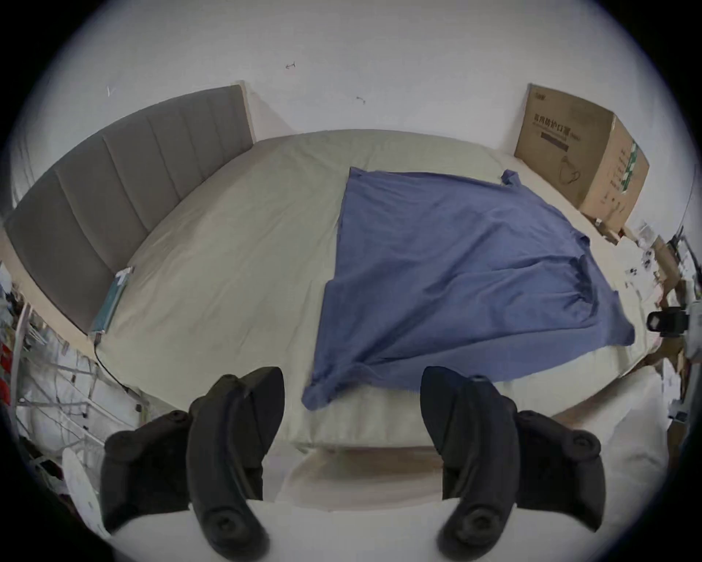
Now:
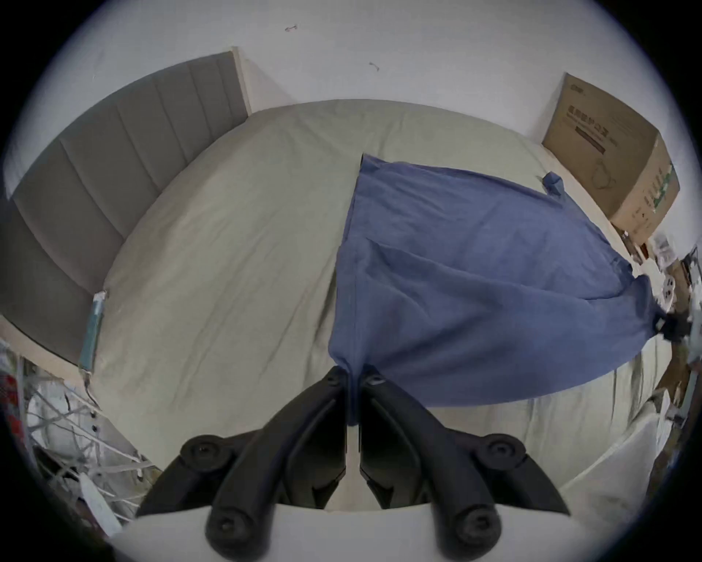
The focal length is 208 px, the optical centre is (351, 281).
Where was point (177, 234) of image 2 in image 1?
[203, 225]
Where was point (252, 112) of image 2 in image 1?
[256, 141]
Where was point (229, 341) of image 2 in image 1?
[250, 282]
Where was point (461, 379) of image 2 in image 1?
[426, 290]
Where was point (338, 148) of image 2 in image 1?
[331, 165]
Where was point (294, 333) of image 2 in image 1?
[301, 271]
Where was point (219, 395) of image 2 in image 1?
[238, 319]
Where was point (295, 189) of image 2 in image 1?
[300, 192]
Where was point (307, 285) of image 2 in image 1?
[311, 244]
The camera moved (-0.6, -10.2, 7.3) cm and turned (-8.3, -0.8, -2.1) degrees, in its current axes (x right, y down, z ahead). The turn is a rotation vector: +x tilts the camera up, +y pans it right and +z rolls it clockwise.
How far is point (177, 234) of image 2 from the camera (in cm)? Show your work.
In image 1: (203, 225)
Lens distortion: too large to triangulate
Depth ~ 27.0 cm
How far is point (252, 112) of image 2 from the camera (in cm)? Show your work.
In image 1: (256, 141)
Lens distortion: too large to triangulate
Depth ~ 70.2 cm
